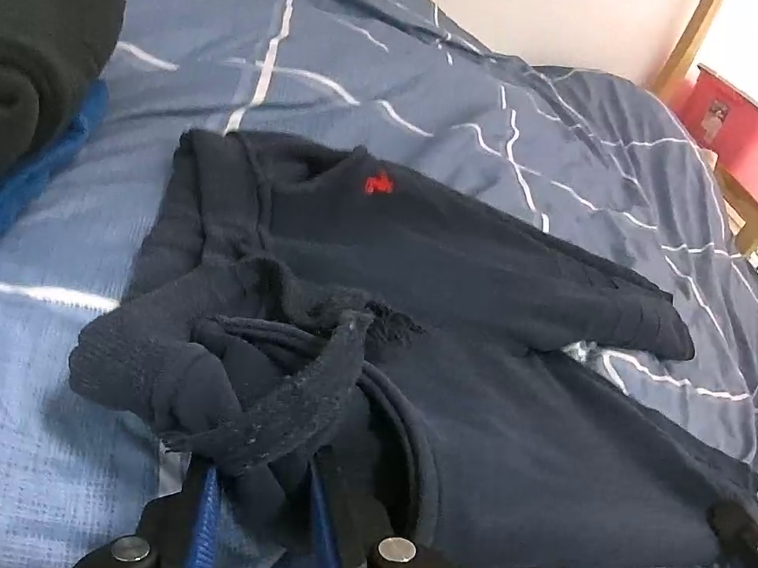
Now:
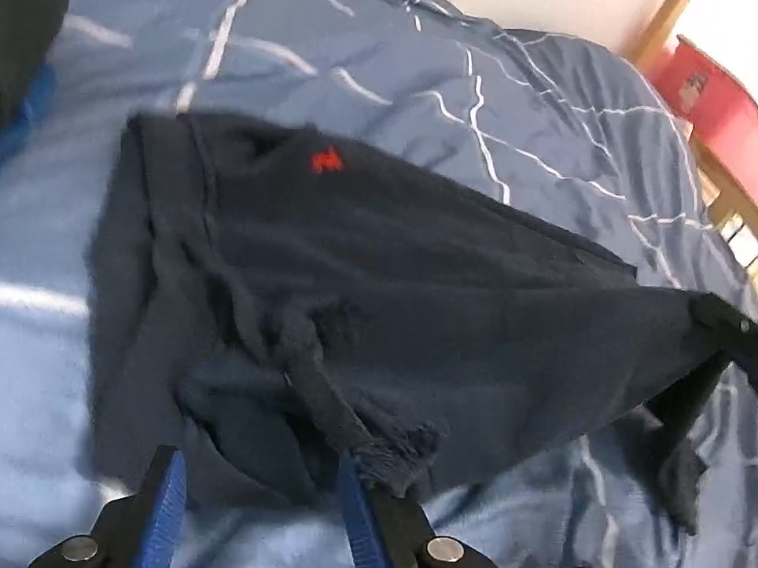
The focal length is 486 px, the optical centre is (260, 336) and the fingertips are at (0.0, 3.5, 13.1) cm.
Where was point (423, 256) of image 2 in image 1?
[472, 279]
